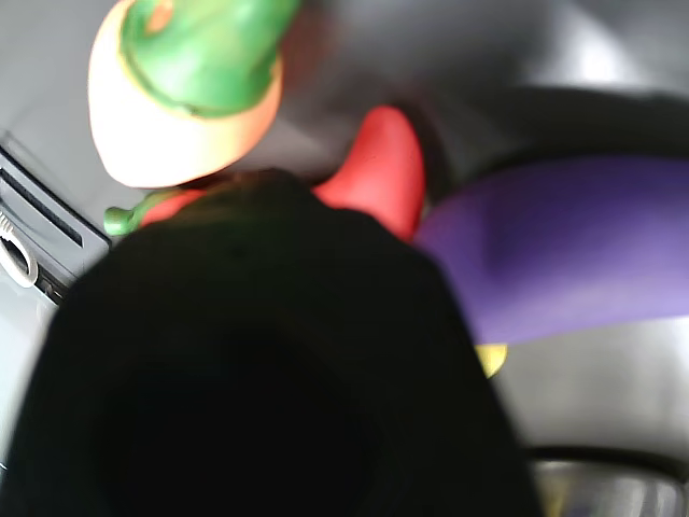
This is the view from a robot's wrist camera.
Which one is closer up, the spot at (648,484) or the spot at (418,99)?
The spot at (418,99)
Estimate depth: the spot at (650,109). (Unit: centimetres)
7.8cm
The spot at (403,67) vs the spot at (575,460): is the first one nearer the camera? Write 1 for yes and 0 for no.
1
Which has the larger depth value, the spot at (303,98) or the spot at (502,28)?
The spot at (303,98)
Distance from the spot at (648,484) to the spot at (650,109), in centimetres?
22.5cm
